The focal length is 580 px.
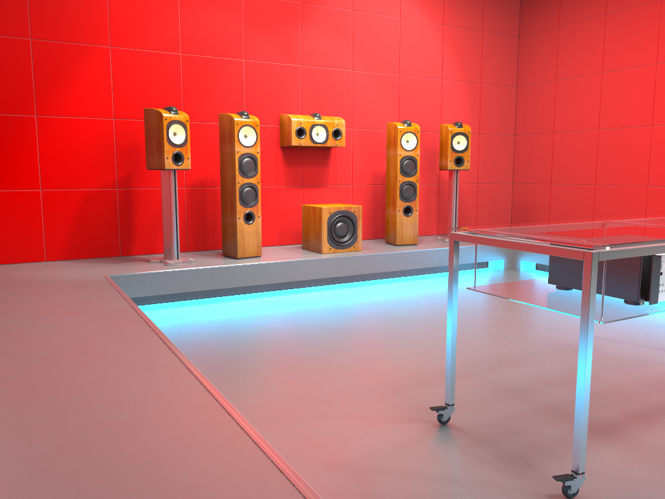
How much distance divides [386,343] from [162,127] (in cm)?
205

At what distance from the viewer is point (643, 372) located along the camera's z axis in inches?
99.9

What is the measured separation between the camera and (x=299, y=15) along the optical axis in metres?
4.74

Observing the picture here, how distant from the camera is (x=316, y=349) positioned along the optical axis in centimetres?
287

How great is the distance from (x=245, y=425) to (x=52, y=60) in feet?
11.3

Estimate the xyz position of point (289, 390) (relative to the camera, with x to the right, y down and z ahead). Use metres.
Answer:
(-0.17, 0.57, 2.33)

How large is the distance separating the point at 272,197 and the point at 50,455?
11.9ft

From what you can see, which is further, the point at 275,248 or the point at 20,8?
the point at 275,248

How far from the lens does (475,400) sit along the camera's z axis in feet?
7.31

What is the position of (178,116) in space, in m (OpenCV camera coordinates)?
(-1.02, -0.88, 3.83)

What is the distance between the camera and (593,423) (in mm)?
2027

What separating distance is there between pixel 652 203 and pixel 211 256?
3643 millimetres

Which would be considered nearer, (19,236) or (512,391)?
(512,391)

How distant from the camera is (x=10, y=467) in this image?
1235 mm

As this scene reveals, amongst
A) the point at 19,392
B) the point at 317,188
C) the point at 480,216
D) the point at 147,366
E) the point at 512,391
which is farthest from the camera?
the point at 480,216

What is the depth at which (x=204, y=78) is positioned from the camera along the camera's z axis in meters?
4.42

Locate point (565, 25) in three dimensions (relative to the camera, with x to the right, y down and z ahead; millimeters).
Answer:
(2204, -2112, 5436)

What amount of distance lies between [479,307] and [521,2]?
371 centimetres

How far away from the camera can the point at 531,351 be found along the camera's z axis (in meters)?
2.84

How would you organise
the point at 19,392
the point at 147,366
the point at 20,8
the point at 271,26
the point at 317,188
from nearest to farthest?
1. the point at 19,392
2. the point at 147,366
3. the point at 20,8
4. the point at 271,26
5. the point at 317,188

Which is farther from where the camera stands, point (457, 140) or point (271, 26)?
point (457, 140)

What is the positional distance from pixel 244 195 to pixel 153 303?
97 cm

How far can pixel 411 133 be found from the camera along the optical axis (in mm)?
4778
